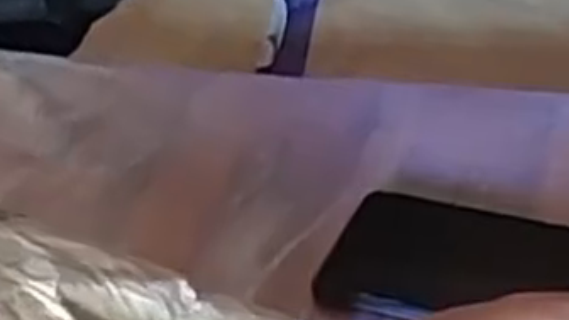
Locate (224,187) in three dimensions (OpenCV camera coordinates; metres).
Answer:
(-0.030, 0.014, 0.553)

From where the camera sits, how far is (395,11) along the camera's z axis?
2.842ft

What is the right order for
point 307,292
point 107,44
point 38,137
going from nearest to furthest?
point 307,292
point 38,137
point 107,44

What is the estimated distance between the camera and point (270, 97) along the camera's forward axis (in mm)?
631

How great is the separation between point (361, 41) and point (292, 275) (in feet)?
1.291

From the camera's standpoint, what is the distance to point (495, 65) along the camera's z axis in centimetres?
85.7

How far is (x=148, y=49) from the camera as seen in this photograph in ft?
2.778

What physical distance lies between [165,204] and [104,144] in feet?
0.222

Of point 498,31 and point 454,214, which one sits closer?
point 454,214

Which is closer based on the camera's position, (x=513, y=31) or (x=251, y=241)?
(x=251, y=241)

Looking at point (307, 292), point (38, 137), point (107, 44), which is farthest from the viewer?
point (107, 44)

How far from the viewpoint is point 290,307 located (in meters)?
0.483

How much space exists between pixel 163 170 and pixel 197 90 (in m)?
0.087

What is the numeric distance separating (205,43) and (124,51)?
0.201 feet

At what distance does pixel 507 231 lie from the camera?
0.495 meters

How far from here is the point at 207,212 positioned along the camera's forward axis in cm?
53.4

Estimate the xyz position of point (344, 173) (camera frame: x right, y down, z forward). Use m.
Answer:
(0.030, 0.007, 0.549)

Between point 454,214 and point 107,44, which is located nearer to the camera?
point 454,214

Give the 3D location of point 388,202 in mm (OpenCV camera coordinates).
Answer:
(50, 20, 523)

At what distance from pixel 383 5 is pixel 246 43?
4.49 inches

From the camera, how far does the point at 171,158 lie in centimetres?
58.0

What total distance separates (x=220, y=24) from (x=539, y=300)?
1.845ft

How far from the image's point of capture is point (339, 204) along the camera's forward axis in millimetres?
528
